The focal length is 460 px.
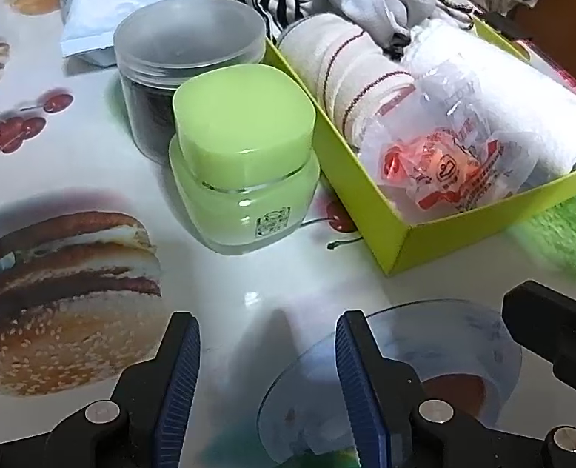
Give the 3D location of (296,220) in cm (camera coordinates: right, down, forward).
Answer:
(0.3, -0.6, 18.7)

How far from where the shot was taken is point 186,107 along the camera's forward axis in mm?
153

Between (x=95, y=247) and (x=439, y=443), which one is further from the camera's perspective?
(x=95, y=247)

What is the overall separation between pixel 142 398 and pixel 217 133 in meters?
0.091

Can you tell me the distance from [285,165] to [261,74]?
0.039m

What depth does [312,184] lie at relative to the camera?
17.4cm

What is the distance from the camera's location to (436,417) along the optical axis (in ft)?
0.257

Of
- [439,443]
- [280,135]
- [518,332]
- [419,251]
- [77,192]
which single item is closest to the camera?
[439,443]

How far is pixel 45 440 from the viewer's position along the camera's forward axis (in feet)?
0.238

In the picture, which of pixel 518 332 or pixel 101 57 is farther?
pixel 101 57

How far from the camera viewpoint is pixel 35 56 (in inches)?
10.72

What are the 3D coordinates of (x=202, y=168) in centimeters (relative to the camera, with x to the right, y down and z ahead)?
(-2.9, -2.2, 15.1)

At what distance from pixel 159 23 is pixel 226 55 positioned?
0.046m

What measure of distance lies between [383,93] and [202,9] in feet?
0.315

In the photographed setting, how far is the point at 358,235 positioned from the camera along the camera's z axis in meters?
0.202

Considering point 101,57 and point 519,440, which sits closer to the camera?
point 519,440

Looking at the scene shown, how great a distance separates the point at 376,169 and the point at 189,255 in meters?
0.089

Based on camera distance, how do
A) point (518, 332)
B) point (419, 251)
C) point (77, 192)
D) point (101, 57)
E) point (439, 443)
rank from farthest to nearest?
point (101, 57)
point (77, 192)
point (419, 251)
point (518, 332)
point (439, 443)

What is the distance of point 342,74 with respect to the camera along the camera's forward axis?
201 mm

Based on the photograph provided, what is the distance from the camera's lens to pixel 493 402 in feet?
0.516

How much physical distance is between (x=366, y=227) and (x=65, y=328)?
131 millimetres

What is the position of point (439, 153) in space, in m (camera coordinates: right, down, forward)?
(0.068, -0.035, 0.193)

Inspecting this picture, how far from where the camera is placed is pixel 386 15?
21.4cm
